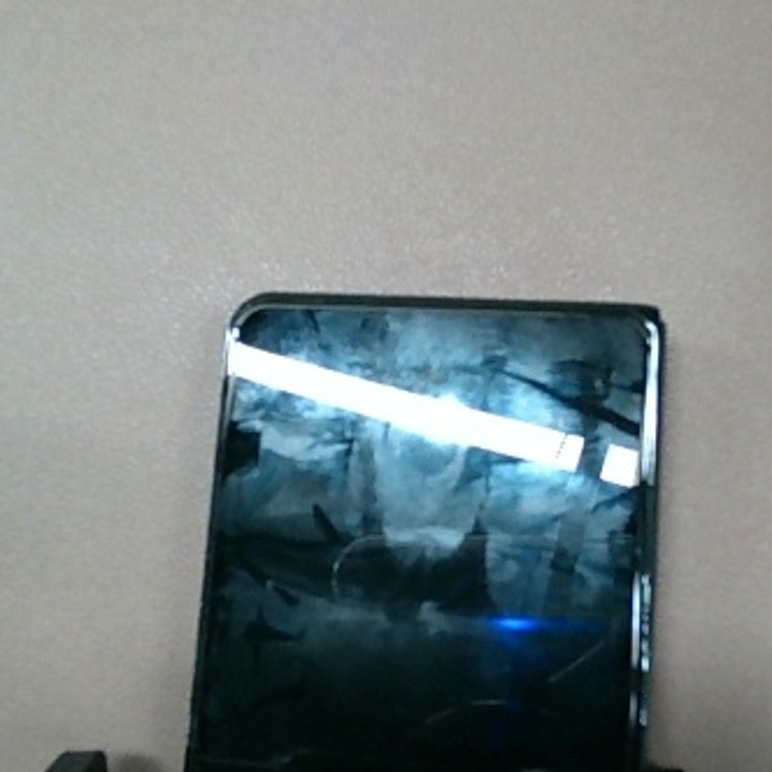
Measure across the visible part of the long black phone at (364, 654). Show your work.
Actual size ≈ 7.2 cm
Endpoints: (195, 648), (650, 665)
Size in pixels = √((650 − 195)² + (665 − 648)²) = 455 px
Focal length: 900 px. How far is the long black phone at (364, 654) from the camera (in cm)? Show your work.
Distance = focal length × actual size / size in pixels = 900 × 7.2 / 455 = 14.2 cm
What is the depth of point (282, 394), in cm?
14.8
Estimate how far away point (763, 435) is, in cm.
15.0
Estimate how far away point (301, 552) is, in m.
0.144
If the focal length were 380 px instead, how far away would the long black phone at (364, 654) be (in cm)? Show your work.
Distance = focal length × actual size / size in pixels = 380 × 7.2 / 455 = 6.0 cm
